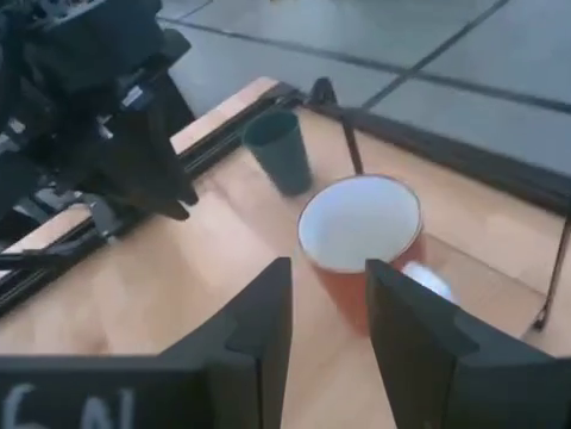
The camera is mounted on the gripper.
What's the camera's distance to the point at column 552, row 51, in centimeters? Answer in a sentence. The depth of the point at column 552, row 51 is 207.7 cm.
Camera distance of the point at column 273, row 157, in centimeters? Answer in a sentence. Seen from the camera, the point at column 273, row 157 lies at a depth of 51.1 cm.
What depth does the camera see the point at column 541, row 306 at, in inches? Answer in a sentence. The point at column 541, row 306 appears at a camera distance of 12.3 in.
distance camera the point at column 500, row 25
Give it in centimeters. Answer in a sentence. The point at column 500, row 25 sits 243.3 cm from the camera.
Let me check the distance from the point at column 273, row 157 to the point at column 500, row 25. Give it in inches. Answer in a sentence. The point at column 273, row 157 and the point at column 500, row 25 sit about 104.1 in from each other.
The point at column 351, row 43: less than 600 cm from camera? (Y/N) Y
